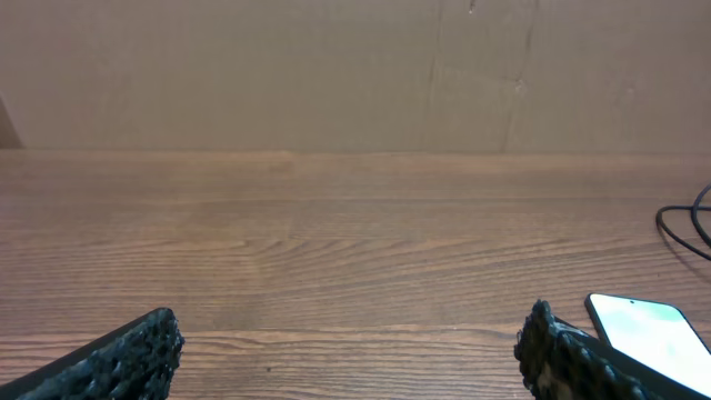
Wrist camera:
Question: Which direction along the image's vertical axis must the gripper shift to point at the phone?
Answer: down

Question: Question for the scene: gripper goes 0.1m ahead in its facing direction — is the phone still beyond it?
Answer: Yes

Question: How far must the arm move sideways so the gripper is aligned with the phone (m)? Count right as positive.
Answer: +0.24

